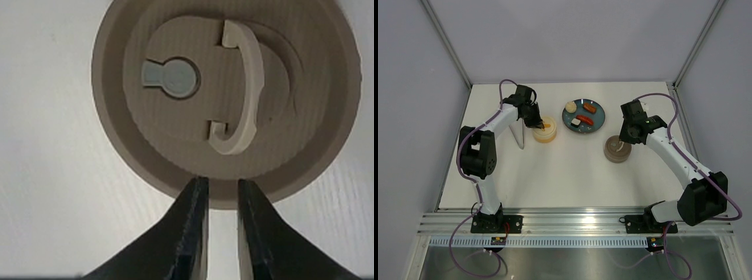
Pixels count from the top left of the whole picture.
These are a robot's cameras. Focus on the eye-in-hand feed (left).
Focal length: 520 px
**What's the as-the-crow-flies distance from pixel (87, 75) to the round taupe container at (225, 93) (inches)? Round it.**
Approximately 4 in.

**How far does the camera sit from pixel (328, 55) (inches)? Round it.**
Pixel (328, 55) sits about 8 in away.

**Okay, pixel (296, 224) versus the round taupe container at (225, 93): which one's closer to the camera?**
the round taupe container at (225, 93)

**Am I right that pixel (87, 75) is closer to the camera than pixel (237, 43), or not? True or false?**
false

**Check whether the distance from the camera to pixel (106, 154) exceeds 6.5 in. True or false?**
true

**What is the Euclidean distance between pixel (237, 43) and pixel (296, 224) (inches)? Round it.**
It comes to 5 in.

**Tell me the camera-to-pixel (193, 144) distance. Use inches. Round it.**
Its depth is about 9 in.

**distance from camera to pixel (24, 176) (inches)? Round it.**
That's 13 in.

